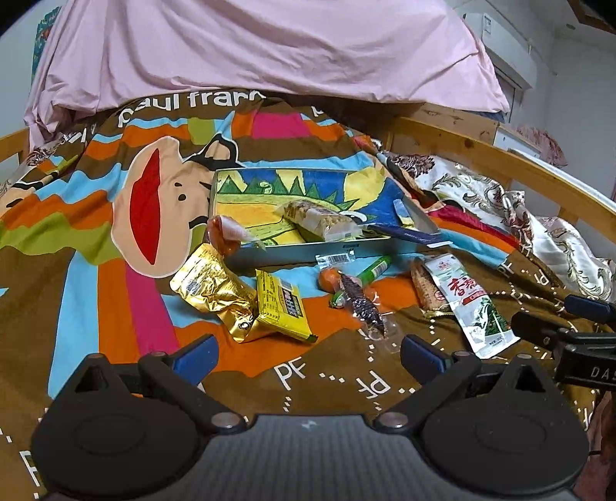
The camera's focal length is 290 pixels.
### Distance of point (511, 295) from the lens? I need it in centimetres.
The camera sees point (511, 295) at a depth of 32.1 centimetres.

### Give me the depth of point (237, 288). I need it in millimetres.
Along the camera's viewing axis, point (237, 288) is 274 millimetres out.

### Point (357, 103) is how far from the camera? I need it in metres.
Point (357, 103) is at a depth of 0.947 metres.

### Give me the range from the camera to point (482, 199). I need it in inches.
Relative to the camera, point (482, 199) sits at a depth of 20.5 inches.

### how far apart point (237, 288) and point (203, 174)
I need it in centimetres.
The vector from point (237, 288) to point (203, 174) has a length of 31.6 centimetres.

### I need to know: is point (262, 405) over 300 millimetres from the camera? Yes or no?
no

